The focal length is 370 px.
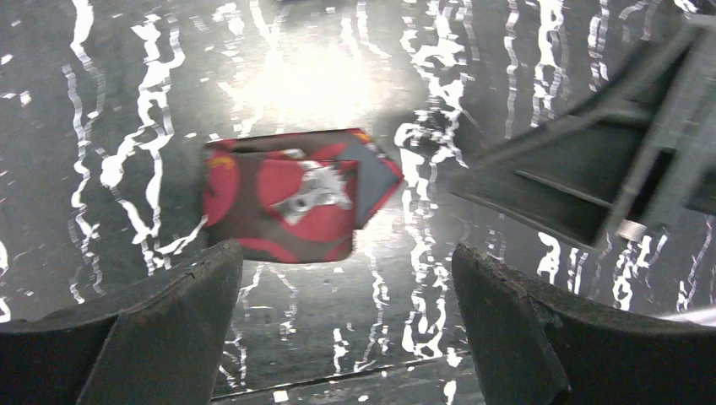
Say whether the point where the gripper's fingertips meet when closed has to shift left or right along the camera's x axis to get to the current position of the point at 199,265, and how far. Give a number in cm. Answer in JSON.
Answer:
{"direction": "left", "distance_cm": 4.4}

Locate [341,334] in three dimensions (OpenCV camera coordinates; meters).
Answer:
(-0.008, 0.110, 0.313)

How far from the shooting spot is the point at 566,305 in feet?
0.270

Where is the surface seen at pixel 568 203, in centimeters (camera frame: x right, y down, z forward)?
(10.9, -0.1, 18.1)

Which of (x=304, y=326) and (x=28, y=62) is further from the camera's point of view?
(x=304, y=326)

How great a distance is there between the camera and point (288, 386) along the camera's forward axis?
1.018ft

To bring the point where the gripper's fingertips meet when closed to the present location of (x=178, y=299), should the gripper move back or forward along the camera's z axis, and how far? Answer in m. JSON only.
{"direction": "back", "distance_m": 0.054}

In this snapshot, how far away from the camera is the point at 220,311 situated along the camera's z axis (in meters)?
0.125

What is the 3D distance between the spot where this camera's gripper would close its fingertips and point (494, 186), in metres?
0.096

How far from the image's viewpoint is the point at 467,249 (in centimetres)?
13.4

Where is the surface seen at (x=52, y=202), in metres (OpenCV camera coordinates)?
(-0.198, -0.002, 0.239)

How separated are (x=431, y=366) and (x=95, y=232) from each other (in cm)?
30.3

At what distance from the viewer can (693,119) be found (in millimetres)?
143

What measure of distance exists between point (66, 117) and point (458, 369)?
382mm

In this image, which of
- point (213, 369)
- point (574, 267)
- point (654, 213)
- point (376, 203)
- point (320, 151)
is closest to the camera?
point (213, 369)

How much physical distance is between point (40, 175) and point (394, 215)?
0.824ft

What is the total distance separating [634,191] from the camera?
156 mm

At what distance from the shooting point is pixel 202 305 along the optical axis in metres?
0.110

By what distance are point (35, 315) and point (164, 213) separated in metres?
0.109

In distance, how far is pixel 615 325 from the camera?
6.5cm

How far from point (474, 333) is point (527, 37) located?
292 mm

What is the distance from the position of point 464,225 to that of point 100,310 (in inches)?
11.60

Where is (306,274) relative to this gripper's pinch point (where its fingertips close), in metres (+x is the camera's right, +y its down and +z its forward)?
(-0.034, 0.038, 0.146)

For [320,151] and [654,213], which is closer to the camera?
[654,213]

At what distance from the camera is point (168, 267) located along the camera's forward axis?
0.871ft

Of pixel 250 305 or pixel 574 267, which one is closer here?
pixel 250 305

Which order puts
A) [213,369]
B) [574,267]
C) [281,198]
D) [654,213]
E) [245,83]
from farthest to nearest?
[574,267] > [245,83] > [281,198] > [654,213] > [213,369]
